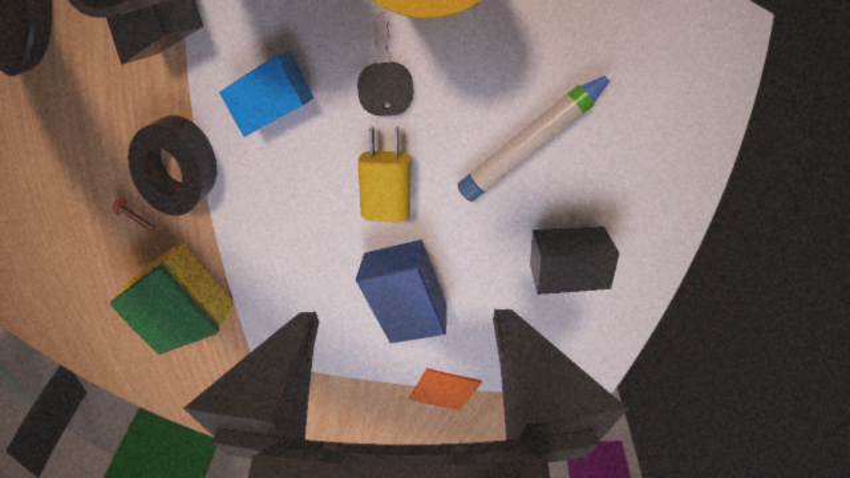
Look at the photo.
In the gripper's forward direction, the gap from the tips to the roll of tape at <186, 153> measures 3 inches.
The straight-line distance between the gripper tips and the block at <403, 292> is 3 inches.
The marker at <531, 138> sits 4 inches from the gripper's fingertips.
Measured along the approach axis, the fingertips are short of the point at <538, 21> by 4 inches.
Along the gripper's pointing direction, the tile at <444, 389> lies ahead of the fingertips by 3 inches.
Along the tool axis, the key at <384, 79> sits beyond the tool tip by 4 inches.
